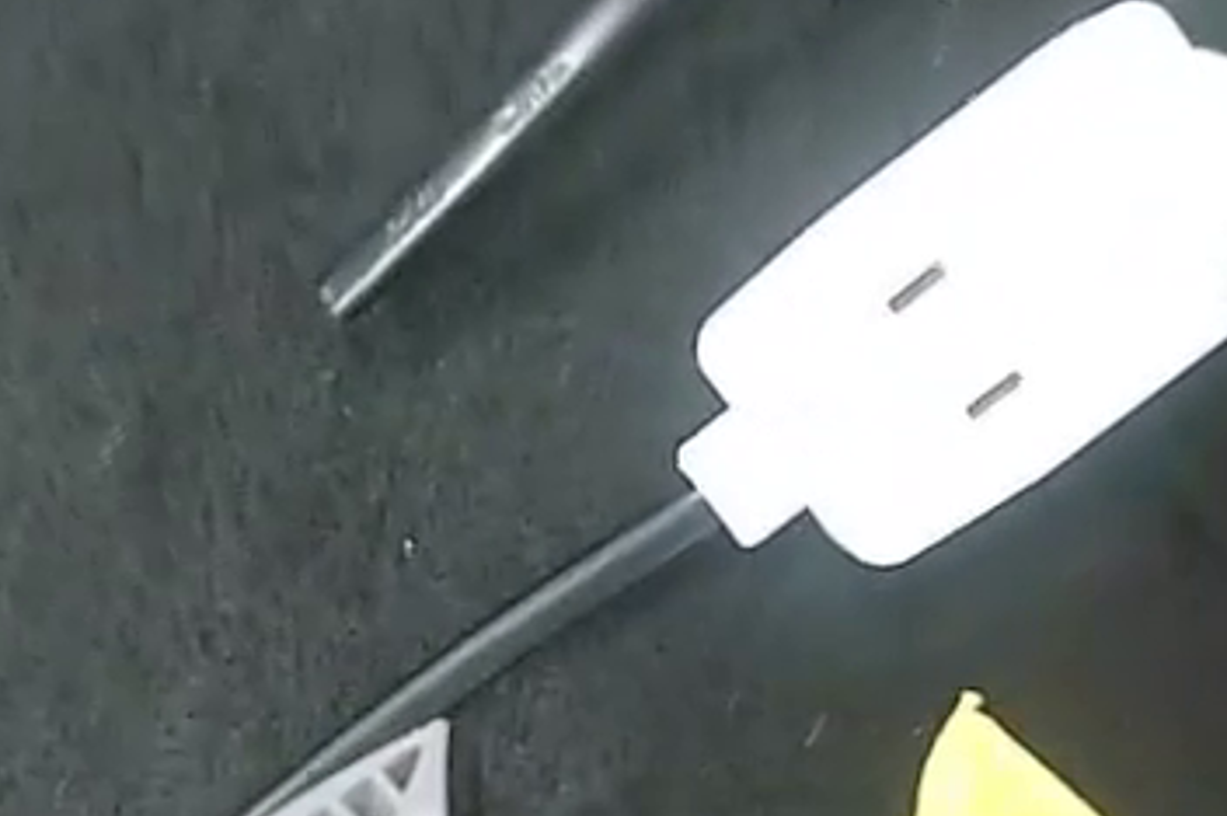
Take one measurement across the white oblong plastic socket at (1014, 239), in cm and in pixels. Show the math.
Real span ≈ 3.0 cm
Edges: (933, 129), (1138, 407)
Span in the image = √((1138 − 933)² + (407 − 129)²) = 345 px
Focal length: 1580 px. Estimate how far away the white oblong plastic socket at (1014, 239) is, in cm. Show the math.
Depth = focal length × real span / span in the image = 1580 × 3.0 / 345 = 13.7 cm
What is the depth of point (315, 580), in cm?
15.9
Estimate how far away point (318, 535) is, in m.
0.158
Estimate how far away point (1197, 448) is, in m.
0.160
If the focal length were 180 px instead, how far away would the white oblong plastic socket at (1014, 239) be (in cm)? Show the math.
Depth = focal length × real span / span in the image = 180 × 3.0 / 345 = 1.6 cm
